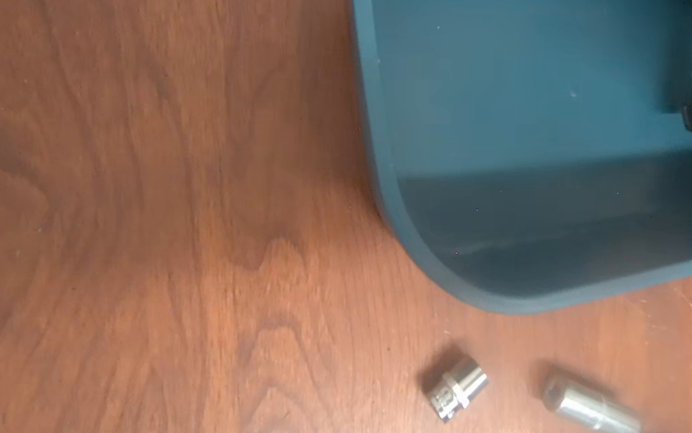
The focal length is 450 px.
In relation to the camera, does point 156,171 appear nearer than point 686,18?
Yes

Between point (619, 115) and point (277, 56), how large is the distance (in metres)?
0.17

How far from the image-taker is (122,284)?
0.19 meters

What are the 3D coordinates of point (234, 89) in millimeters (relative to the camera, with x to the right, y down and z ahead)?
(-42, -48, 194)

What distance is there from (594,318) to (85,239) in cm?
22.5

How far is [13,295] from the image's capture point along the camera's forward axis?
7.32 inches

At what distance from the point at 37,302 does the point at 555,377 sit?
21.2cm

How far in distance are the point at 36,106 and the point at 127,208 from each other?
0.145 ft

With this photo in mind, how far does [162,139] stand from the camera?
191mm

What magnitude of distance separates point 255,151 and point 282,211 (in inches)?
0.99

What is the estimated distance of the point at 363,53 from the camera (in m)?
0.13

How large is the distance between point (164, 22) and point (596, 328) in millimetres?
235

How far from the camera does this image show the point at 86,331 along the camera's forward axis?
18.9 cm

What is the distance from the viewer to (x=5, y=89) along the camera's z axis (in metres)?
0.18

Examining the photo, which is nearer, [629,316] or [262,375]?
[262,375]

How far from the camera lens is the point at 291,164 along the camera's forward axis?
0.20 meters

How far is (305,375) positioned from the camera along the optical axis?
19.9cm

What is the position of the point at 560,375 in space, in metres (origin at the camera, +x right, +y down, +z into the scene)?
(0.104, 0.073, 0.208)

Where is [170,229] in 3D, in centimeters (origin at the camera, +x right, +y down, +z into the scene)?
(-6.3, 0.4, 19.2)

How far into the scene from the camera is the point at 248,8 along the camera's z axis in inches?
7.65

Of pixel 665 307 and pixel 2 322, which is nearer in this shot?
pixel 2 322
